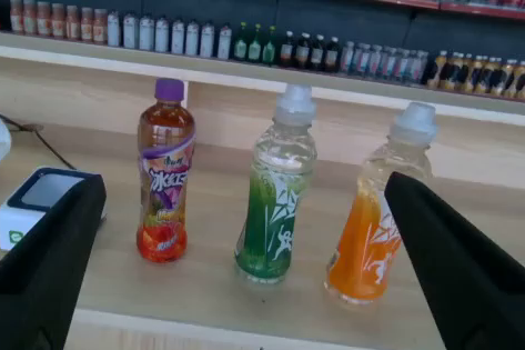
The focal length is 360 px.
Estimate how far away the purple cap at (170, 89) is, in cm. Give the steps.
Real size ≈ 2.5 cm
Endpoints: (155, 89), (183, 89)
Apparent size = 183 - 155 = 28 px
Distance = focal length · real size / apparent size = 360 · 2.5 / 28 = 32.1 cm
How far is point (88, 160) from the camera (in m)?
0.678
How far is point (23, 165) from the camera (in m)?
0.639
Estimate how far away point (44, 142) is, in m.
0.706
